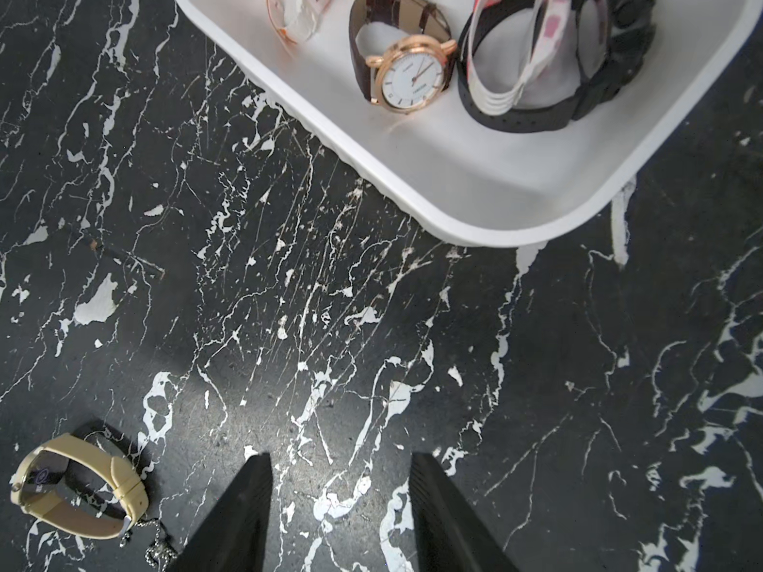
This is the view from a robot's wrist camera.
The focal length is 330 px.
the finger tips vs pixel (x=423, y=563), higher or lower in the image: higher
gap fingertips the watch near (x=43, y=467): 25.3 cm
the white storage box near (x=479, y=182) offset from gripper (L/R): 7.9 cm right
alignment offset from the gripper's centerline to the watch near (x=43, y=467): 20.8 cm left, 11.7 cm down
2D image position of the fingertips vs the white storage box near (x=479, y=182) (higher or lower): lower
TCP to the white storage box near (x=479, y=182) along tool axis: 13.6 cm
